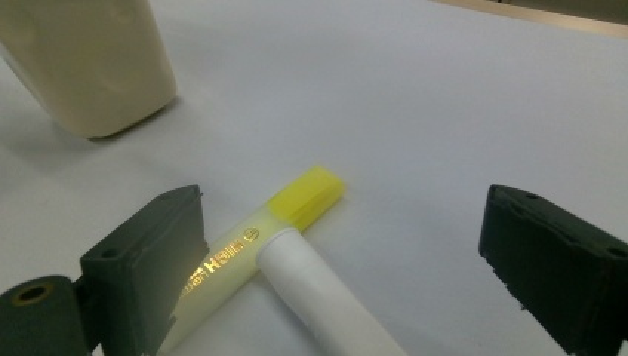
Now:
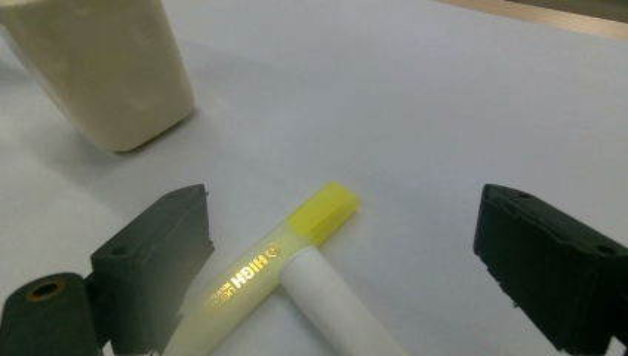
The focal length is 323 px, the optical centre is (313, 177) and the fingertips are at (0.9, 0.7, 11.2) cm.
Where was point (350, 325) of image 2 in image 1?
[333, 310]
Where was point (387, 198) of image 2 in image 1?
[376, 184]
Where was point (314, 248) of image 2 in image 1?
[295, 230]
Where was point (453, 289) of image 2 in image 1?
[451, 280]
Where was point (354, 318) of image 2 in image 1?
[339, 303]
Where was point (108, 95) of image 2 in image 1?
[81, 75]
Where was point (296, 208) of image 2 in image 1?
[278, 191]
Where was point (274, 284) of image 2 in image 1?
[252, 270]
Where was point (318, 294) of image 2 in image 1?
[298, 277]
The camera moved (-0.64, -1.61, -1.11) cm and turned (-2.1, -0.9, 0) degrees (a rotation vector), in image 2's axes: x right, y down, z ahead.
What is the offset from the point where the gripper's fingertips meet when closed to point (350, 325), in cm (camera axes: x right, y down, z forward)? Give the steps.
In image 1: (333, 310)
Lens distortion: small
With the camera's turn undone = (333, 310) rotated by (2.1, 0.9, 0) degrees = (338, 296)
Disparity in y = 296 − 325 = -29 px
Pixels from centre = 296 − 177 = 119 px
Depth = (focal length × move down − pixels from centre × move ahead) / disparity = (323 × (-1.61) − 119 × (-1.11)) / (-29) = (-520.03 − (-132.09)) / (-29) = -387.94 / (-29) = 13.4 cm
Right of the camera = (x − centre x) × depth / focal length = (350 − 313) × 13.4 / 323 = 1.5 cm
Down from the camera = (y − centre y) × depth / focal length = (325 − 177) × 13.4 / 323 = 6.1 cm
Offset = (right, down, depth) − fingertips = (1.5, 6.1, 13.4) − (0.9, 0.7, 11.2) = (0.6, 5.4, 2.2) cm
Between the fingers? no
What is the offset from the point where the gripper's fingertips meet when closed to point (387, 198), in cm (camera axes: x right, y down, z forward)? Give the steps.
In image 1: (376, 184)
Lens distortion: small
With the camera's turn undone = (376, 184) rotated by (2.1, 0.9, 0) degrees = (381, 172)
Disparity in y = 172 − 198 = -26 px
Pixels from centre = 172 − 177 = -5 px
Depth = (focal length × move down − pixels from centre × move ahead) / disparity = (323 × (-1.61) − (-5) × (-1.11)) / (-26) = (-520.03 − 5.55) / (-26) = -525.58 / (-26) = 20.2 cm
Right of the camera = (x − centre x) × depth / focal length = (387 − 313) × 20.2 / 323 = 4.6 cm
Down from the camera = (y − centre y) × depth / focal length = (198 − 177) × 20.2 / 323 = 1.3 cm
Offset = (right, down, depth) − fingertips = (4.6, 1.3, 20.2) − (0.9, 0.7, 11.2) = (3.7, 0.6, 9.0) cm
Between the fingers? no
